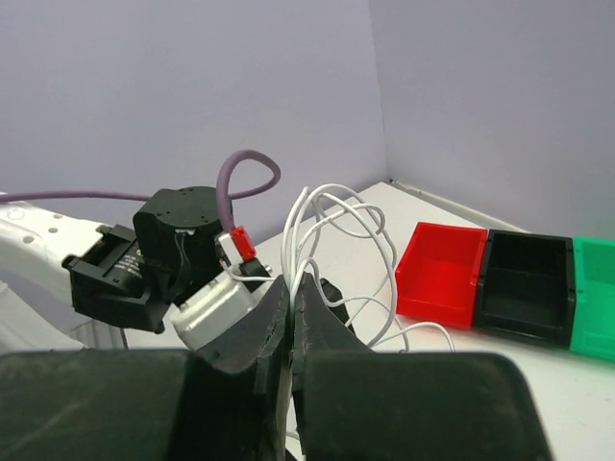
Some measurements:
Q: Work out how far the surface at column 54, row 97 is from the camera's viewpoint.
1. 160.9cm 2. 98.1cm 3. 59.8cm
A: 3.
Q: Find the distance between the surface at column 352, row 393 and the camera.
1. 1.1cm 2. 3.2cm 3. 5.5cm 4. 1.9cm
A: 2.
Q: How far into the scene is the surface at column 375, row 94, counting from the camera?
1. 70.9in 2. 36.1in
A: 2.
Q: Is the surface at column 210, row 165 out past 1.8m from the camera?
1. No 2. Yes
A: 1.
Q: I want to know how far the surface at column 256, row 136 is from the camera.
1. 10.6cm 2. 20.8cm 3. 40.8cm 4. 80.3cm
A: 4.
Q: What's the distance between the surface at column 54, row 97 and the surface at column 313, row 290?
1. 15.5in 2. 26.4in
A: 2.
